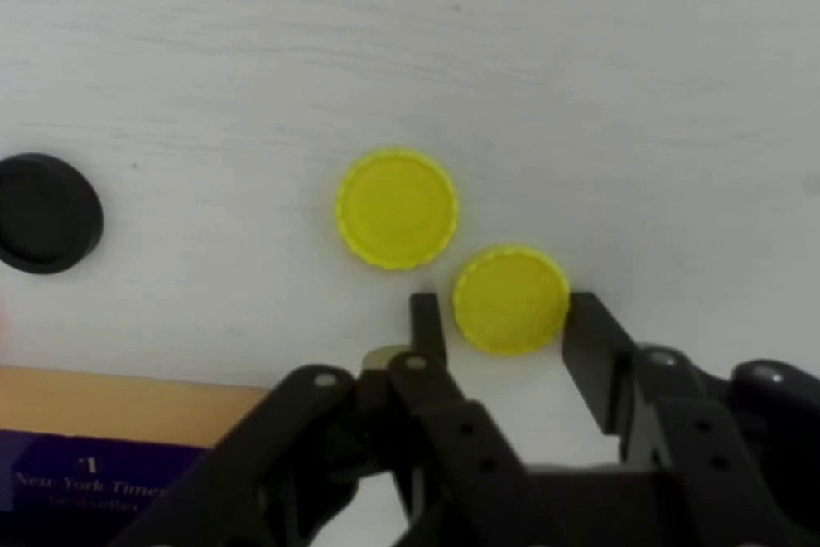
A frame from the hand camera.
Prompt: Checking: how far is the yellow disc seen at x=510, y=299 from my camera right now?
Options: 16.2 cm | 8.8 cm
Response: 16.2 cm

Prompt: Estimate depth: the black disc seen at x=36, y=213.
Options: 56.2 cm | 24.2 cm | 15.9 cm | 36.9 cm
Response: 15.9 cm

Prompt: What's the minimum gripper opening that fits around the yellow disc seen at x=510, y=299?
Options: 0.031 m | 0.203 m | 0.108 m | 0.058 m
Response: 0.031 m

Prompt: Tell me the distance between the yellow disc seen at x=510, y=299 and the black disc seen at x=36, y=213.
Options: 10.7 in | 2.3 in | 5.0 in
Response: 5.0 in

